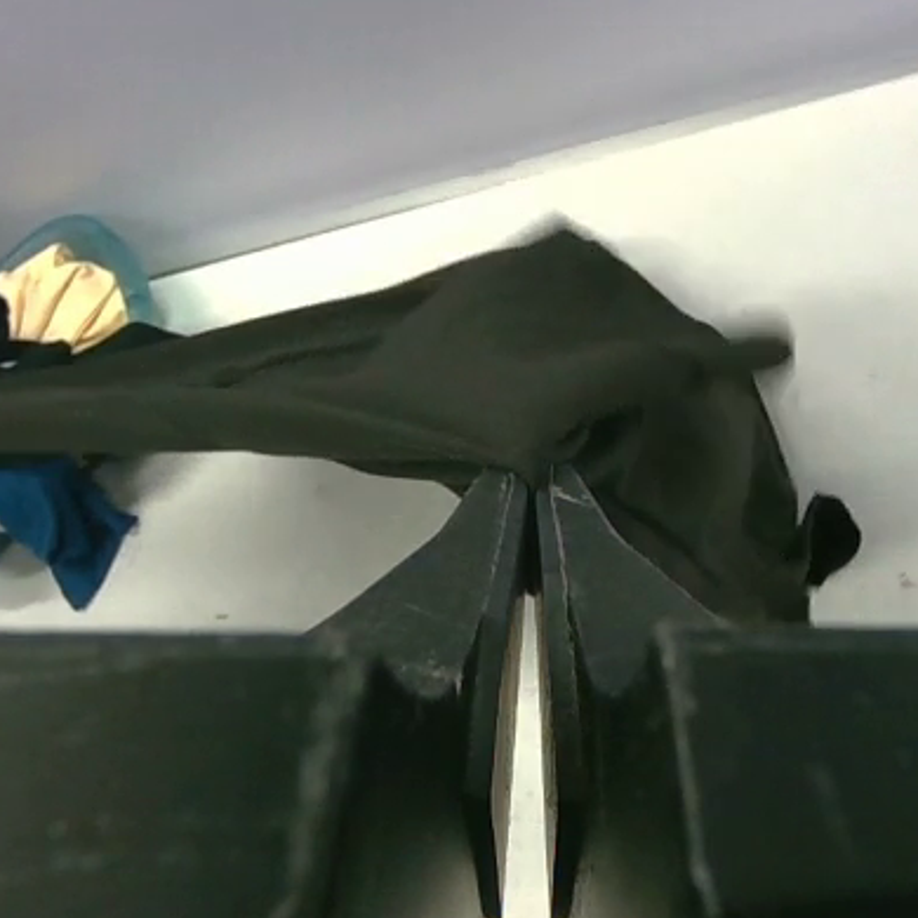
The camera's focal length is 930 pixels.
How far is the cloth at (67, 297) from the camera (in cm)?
87.2
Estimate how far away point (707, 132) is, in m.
0.757
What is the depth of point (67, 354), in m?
0.819
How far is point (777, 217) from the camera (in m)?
0.701
